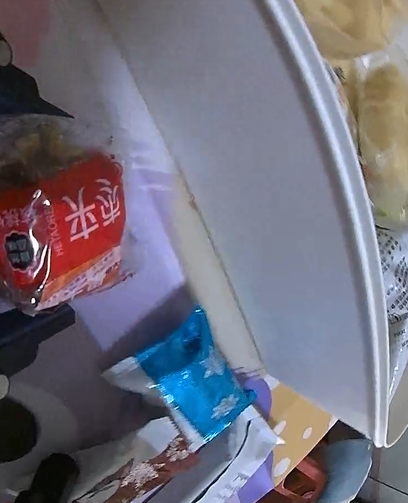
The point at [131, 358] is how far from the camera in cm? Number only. 12.8
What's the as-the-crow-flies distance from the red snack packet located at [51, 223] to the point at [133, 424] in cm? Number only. 11.2
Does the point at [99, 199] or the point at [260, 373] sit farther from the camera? point at [260, 373]
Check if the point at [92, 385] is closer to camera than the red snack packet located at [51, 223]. no
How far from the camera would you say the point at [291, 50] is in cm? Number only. 6.2
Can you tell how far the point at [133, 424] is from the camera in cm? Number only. 14.4
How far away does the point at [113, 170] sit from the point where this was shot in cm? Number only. 9.5
